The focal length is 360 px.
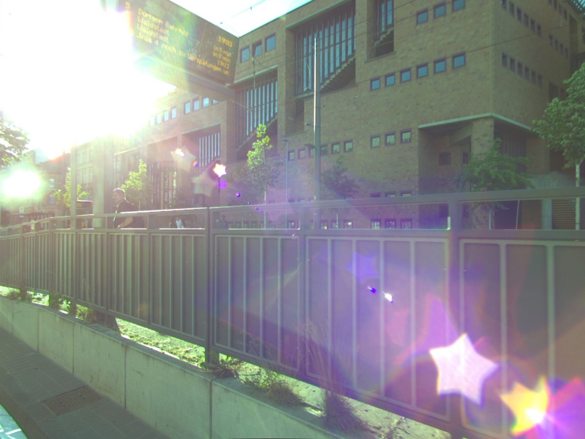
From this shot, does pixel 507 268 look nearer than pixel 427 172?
Yes

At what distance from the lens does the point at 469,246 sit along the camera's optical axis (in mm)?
13128

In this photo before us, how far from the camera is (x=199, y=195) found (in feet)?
158

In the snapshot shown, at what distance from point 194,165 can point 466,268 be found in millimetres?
39371

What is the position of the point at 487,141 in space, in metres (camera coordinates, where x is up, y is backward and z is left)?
(4.93, -24.24, -12.55)

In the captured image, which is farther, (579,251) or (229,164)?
(229,164)

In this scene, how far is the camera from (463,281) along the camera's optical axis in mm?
9357

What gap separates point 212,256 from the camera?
17191mm

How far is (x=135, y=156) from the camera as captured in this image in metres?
51.9

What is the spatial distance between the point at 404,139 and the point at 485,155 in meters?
6.83

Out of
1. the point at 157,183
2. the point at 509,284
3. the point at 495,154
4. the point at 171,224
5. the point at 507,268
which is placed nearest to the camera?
the point at 171,224

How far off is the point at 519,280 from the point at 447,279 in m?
1.67

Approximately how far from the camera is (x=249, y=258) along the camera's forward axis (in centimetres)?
1572

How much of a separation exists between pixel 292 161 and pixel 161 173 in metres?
20.6

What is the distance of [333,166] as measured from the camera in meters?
31.0

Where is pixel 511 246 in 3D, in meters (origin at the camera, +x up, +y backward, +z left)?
(-0.86, -12.40, -7.17)

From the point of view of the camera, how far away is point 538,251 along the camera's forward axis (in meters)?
12.0

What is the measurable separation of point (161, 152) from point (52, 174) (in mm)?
42683

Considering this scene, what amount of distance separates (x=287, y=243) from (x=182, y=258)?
199 inches

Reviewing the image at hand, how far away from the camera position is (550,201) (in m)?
26.4

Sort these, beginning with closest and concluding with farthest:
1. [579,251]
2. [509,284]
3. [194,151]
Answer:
[509,284]
[579,251]
[194,151]

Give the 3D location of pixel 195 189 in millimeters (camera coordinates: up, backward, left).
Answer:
(3870, -47840, 13001)

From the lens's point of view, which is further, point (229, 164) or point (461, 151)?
point (229, 164)
